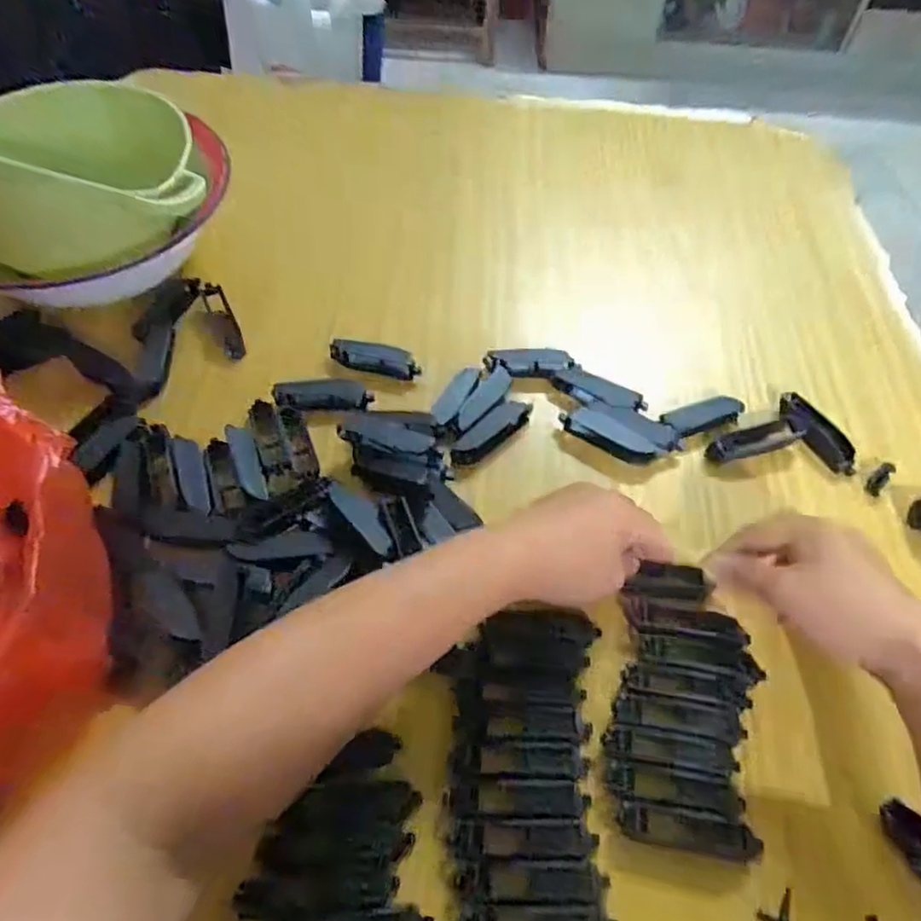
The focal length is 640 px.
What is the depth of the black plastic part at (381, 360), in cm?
51.7
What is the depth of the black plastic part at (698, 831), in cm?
33.6
